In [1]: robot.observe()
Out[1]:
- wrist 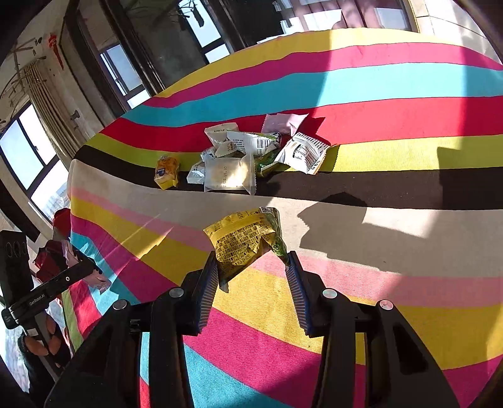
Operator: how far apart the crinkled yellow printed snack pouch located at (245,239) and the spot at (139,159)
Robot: About 40.1 centimeters
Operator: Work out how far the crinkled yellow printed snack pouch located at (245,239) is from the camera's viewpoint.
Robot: About 10.8 centimeters
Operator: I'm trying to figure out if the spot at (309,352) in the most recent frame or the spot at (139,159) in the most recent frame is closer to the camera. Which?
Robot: The spot at (309,352) in the most recent frame
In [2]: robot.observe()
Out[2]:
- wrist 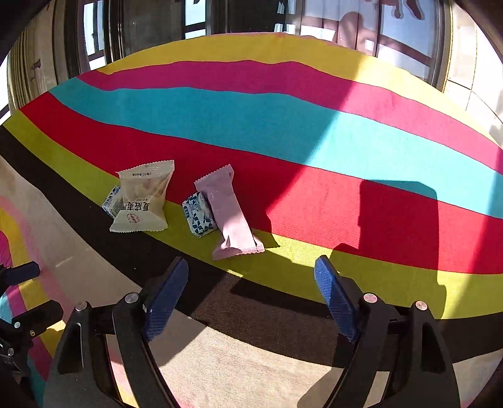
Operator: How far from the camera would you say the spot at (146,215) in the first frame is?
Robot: About 29.4 centimeters
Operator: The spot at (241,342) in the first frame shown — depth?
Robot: About 11.7 centimeters
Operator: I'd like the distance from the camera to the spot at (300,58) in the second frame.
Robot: About 15.0 centimeters
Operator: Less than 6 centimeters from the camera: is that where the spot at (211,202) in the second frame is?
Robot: Nope
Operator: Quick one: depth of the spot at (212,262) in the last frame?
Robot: About 14.3 centimeters
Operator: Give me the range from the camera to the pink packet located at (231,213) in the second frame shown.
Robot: About 14.3 centimeters
